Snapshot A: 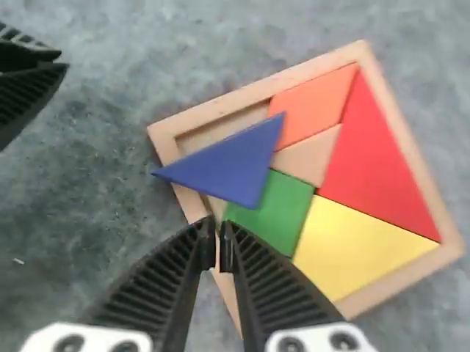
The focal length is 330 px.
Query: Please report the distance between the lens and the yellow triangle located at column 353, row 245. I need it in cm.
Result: ~16.4 cm
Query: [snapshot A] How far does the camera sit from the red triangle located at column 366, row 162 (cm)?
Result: ~16.7 cm
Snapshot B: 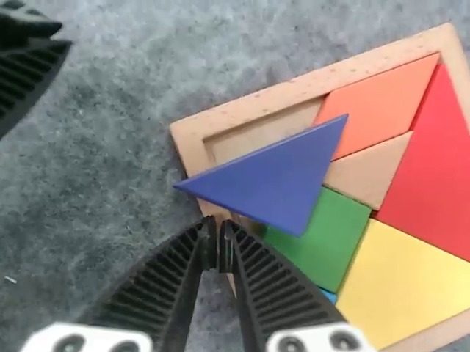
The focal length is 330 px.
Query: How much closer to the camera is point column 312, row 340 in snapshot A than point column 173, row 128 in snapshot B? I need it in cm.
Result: 5.1 cm
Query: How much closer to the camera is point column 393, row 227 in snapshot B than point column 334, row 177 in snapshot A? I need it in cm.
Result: 3.2 cm
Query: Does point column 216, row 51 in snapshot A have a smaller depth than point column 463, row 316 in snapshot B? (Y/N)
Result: N
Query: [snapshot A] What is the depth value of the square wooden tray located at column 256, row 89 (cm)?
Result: ~16.4 cm
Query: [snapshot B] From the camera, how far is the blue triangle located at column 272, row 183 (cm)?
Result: ~12.0 cm
